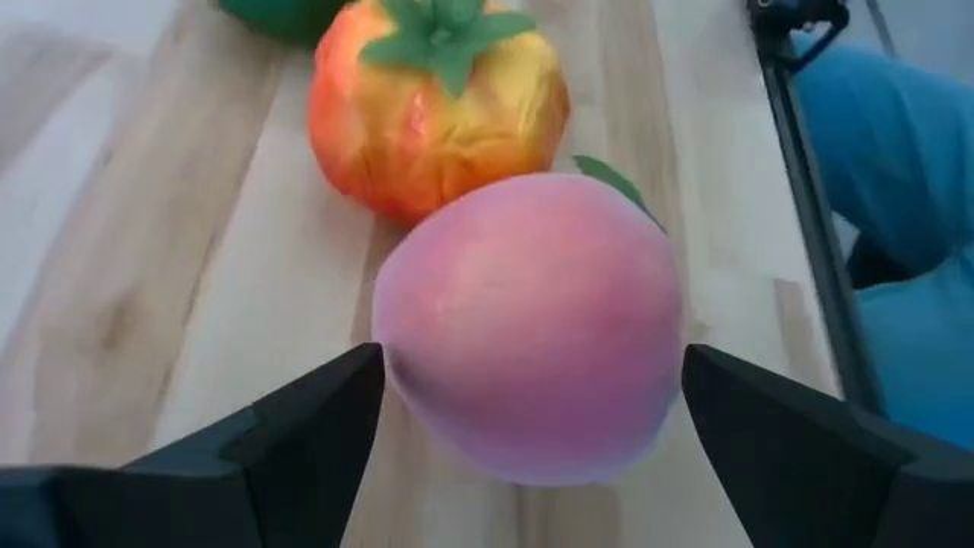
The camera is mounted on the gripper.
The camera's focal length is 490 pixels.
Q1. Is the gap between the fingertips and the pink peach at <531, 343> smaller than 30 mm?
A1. yes

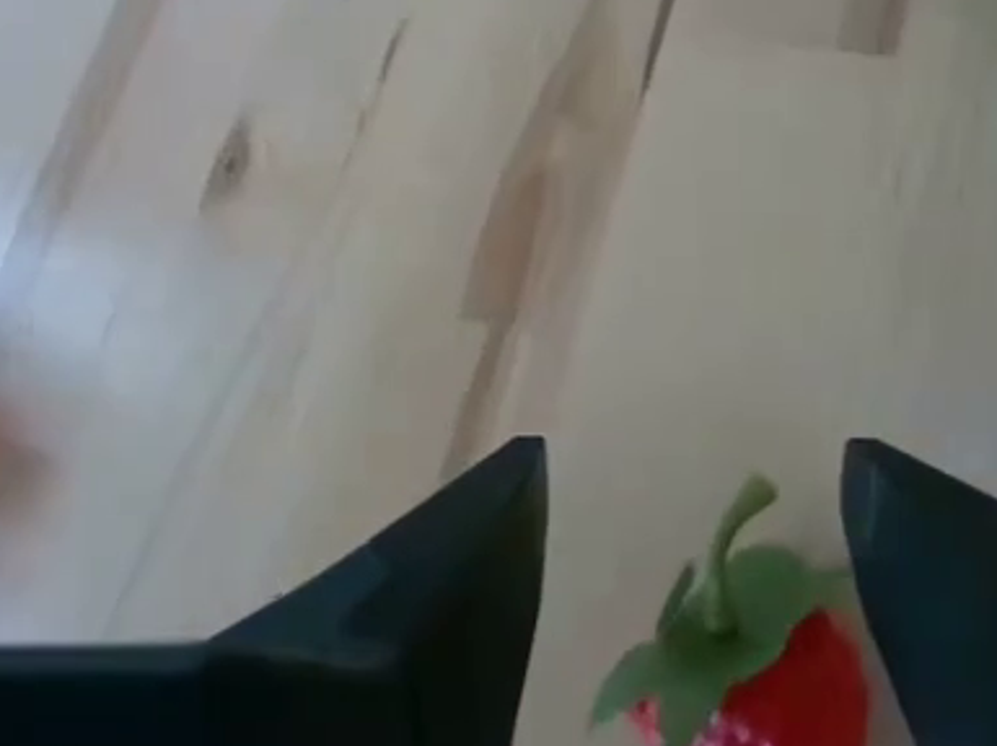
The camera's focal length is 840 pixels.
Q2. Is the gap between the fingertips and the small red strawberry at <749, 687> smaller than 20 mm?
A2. no

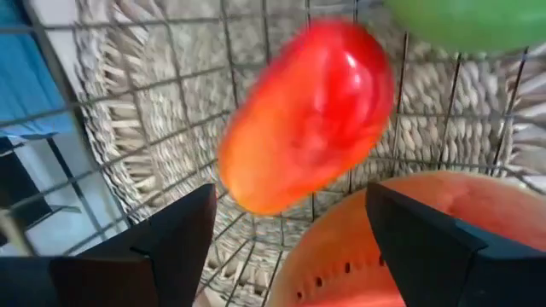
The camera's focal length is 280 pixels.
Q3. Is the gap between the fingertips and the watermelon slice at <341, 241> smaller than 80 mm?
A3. yes

